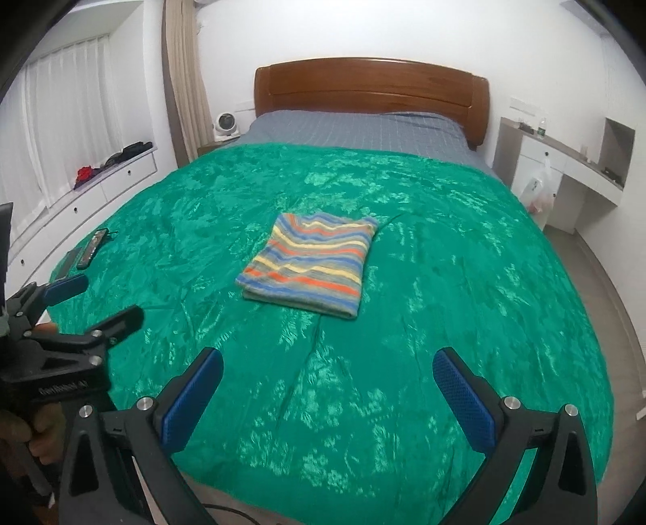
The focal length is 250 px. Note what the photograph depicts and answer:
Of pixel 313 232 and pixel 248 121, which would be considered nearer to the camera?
pixel 313 232

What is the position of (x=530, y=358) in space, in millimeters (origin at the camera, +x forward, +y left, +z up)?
(258, -300, -125)

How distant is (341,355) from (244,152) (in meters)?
1.091

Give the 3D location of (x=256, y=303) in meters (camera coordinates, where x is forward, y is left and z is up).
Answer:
(0.363, 0.107, -0.045)

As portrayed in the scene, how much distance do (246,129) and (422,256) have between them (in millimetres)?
2110

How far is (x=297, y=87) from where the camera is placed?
1465 millimetres

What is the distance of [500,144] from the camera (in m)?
1.322

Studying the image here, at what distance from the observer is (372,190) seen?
0.653 metres

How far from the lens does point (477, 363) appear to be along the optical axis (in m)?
0.268

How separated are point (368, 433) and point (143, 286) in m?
0.461

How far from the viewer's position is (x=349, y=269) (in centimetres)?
38.9

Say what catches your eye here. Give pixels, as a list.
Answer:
- plastic bag [538,190]

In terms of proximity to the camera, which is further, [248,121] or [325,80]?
[248,121]

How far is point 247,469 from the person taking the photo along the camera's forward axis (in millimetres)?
191

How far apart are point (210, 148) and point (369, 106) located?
4.373ft

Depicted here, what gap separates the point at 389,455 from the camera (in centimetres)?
20.2

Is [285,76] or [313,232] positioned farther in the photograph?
[285,76]

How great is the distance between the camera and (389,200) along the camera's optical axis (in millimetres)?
605
